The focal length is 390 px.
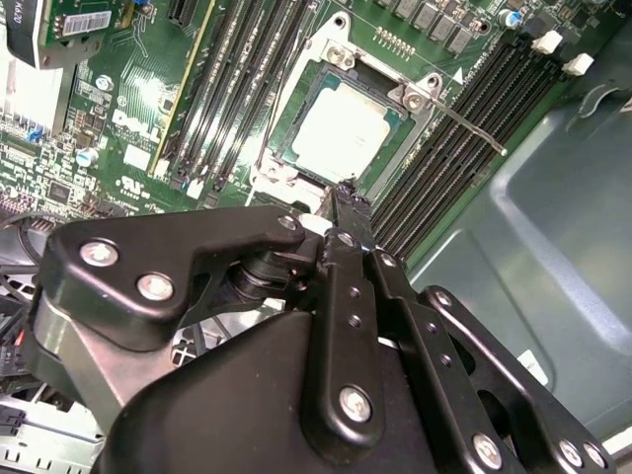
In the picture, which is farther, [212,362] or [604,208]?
[604,208]

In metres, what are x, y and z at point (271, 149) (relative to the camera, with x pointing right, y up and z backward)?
(-0.024, 0.048, -0.218)

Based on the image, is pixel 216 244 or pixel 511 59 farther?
pixel 511 59

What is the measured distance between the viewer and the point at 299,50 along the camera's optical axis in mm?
192

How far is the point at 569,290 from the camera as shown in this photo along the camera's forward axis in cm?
15.6

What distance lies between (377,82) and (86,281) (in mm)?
175

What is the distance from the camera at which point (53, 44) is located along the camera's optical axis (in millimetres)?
139

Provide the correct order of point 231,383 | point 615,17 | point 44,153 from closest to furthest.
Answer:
point 231,383
point 615,17
point 44,153

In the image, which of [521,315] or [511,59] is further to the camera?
[511,59]

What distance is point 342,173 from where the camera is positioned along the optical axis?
0.720 feet

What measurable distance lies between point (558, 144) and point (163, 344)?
0.211m

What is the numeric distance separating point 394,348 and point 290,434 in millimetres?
41

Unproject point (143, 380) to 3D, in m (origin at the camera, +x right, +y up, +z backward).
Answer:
(-0.028, -0.024, -0.064)

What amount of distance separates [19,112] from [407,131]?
0.672 ft

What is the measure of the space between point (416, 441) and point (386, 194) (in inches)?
6.95

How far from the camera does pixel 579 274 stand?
157 millimetres

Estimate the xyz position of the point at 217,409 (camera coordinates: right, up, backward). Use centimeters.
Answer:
(-1.5, -2.6, -5.8)

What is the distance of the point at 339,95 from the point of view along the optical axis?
0.197 m

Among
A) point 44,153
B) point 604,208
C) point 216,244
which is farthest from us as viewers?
point 44,153

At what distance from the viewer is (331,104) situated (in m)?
0.200

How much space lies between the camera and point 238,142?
0.216 metres

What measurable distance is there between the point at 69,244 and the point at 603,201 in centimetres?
19.0

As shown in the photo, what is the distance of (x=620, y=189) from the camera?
15.7 cm
